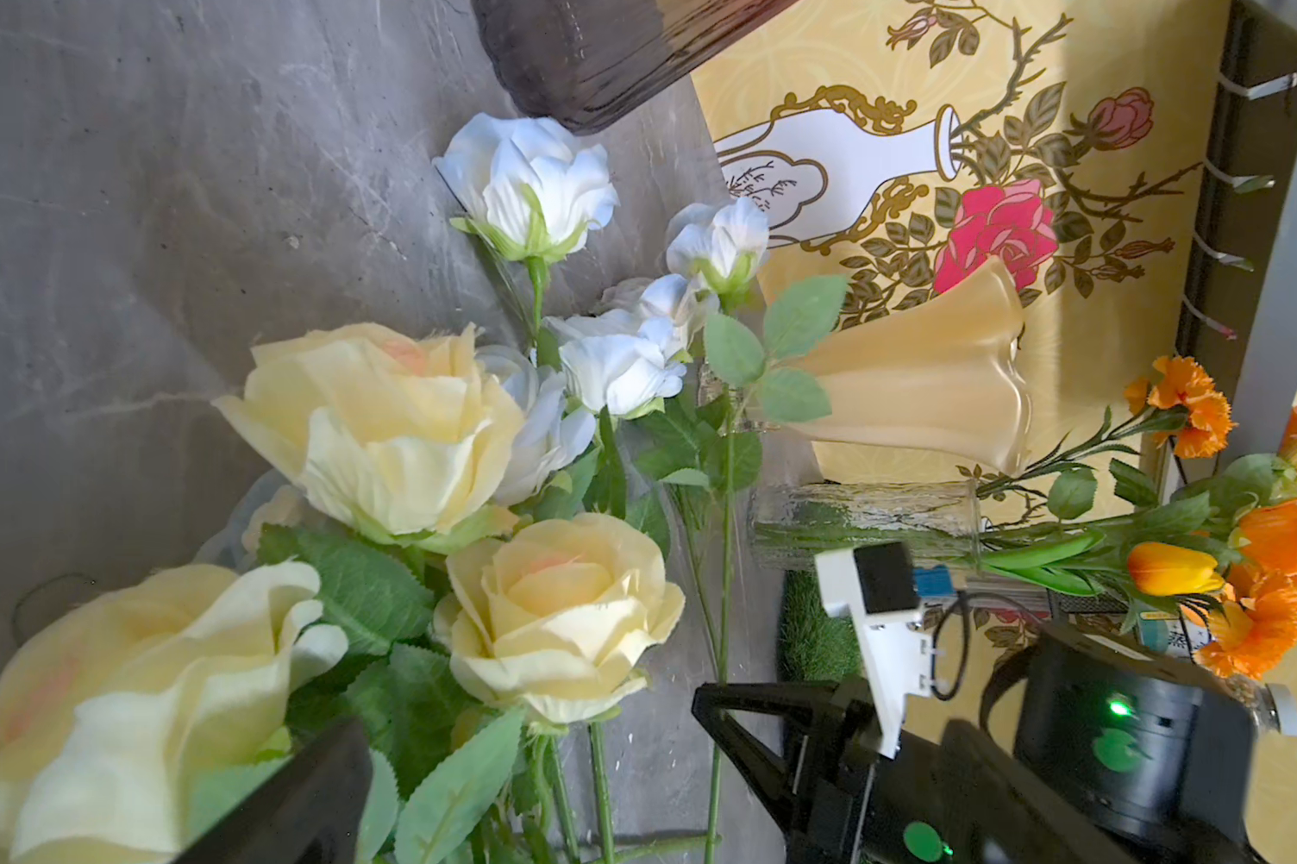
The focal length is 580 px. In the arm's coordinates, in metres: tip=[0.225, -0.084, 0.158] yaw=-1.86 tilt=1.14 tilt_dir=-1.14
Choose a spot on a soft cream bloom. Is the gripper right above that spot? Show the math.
Soft cream bloom: pixel (549, 620)
Spot straight below the gripper: (289, 670)
Gap right in the picture ≈ 0.046 m
Gap up in the picture ≈ 0.010 m
Picture right, in the arm's axes = (cos(yaw), sin(yaw)) = (cos(-1.86), sin(-1.86)) = (-0.285, -0.958)
Picture up, in the arm's axes = (-sin(yaw), cos(yaw)) = (0.958, -0.285)
Move = gap right * picture right + gap up * picture up = 0.046 * (-0.285, -0.958) + 0.010 * (0.958, -0.285) = (-0.004, -0.047) m
New position = tip + move = (0.225, -0.084) + (-0.004, -0.047) = (0.221, -0.131) m
Length of the move = sqrt((-0.004)^2 + (-0.047)^2) = 0.047 m
Lined up (within 0.02 m)? 0.047 >= 0.02, so no
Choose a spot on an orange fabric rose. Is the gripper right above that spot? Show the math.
Orange fabric rose: pixel (1170, 570)
Spot straight below the gripper: (289, 670)
Gap right in the picture ≈ 0.415 m
Gap up in the picture ≈ 0.009 m
Picture right, in the arm's axes = (cos(yaw), sin(yaw)) = (cos(-1.86), sin(-1.86)) = (-0.285, -0.958)
Picture up, in the arm's axes = (-sin(yaw), cos(yaw)) = (0.958, -0.285)
Move = gap right * picture right + gap up * picture up = 0.415 * (-0.285, -0.958) + 0.009 * (0.958, -0.285) = (-0.110, -0.400) m
New position = tip + move = (0.225, -0.084) + (-0.110, -0.400) = (0.115, -0.484) m
Length of the move = sqrt((-0.110)^2 + (-0.400)^2) = 0.415 m
Lined up (within 0.02 m)? 0.415 >= 0.02, so no
